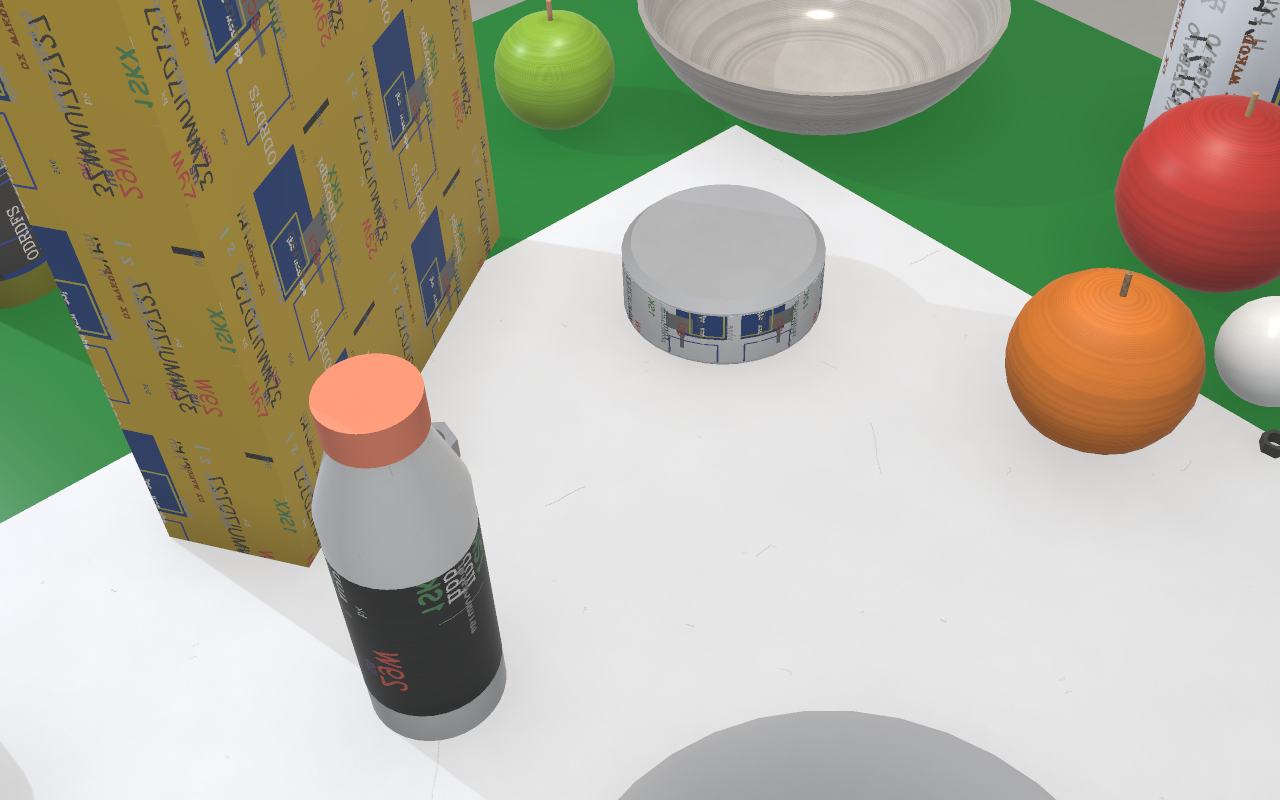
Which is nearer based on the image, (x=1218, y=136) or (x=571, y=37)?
(x=1218, y=136)

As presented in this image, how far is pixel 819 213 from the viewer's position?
0.615 m

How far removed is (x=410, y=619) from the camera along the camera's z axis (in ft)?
1.242

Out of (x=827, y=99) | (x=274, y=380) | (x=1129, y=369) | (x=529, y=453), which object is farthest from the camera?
(x=827, y=99)

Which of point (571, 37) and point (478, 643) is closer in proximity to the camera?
point (478, 643)

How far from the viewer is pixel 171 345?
16.04 inches

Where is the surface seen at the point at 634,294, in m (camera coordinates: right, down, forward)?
(-0.002, -0.043, 0.542)

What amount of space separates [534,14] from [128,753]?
392mm

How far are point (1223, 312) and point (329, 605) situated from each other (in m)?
0.384

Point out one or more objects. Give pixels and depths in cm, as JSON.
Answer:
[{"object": "can", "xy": [723, 274], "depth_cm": 53.2}, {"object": "bowl", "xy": [824, 56], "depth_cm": 70.5}]

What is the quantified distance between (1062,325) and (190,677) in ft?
1.070

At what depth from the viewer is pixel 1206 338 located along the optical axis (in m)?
0.548

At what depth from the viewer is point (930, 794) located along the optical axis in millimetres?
395

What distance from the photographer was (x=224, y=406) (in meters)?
0.422

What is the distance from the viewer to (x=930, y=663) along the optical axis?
44.1 centimetres

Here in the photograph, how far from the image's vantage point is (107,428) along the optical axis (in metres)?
0.530

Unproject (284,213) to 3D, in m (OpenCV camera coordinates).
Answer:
(-0.111, -0.058, 0.414)

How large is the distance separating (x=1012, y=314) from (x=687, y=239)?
143mm
